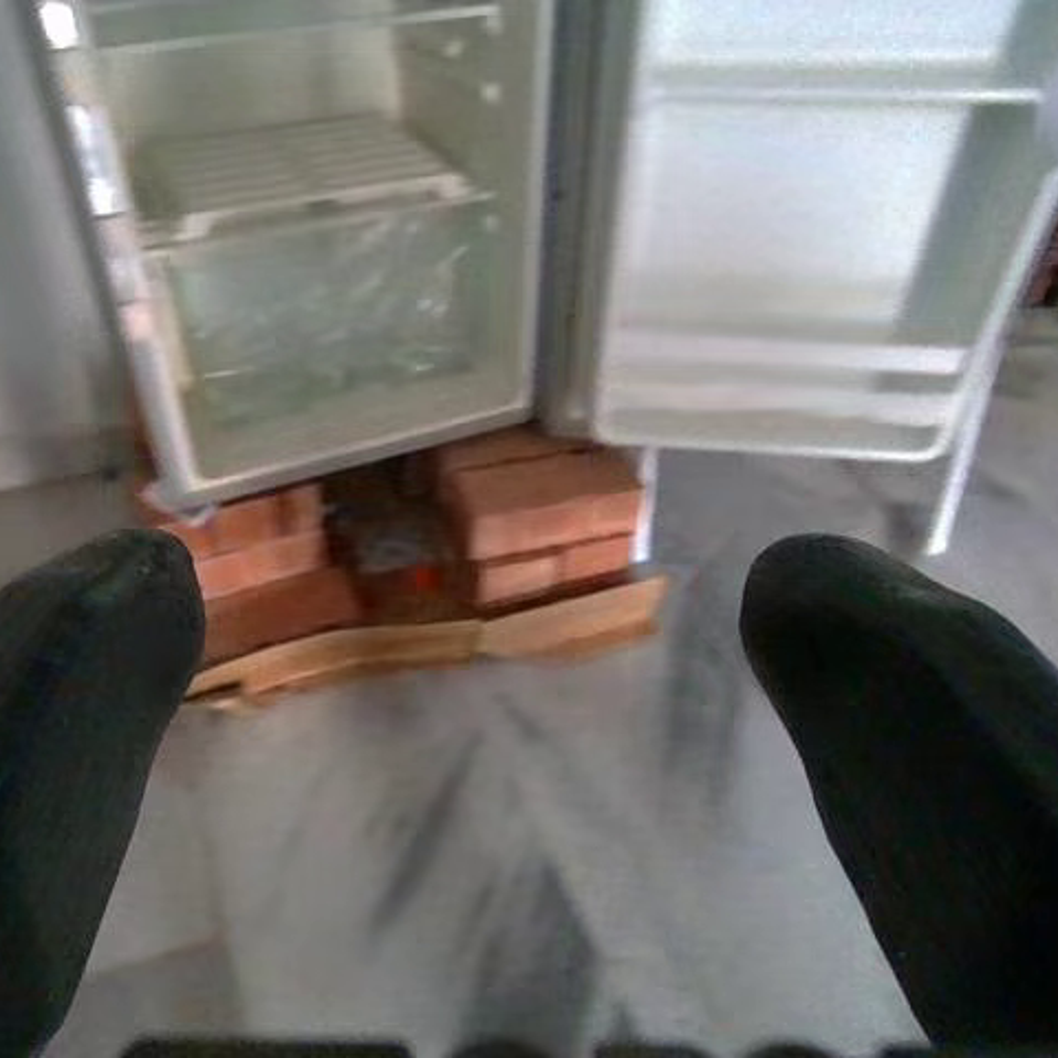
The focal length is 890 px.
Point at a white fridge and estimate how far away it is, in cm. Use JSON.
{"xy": [395, 225], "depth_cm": 96.3}
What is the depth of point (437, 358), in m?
1.092
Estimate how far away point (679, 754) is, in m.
0.981
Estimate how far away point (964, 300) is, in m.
0.844
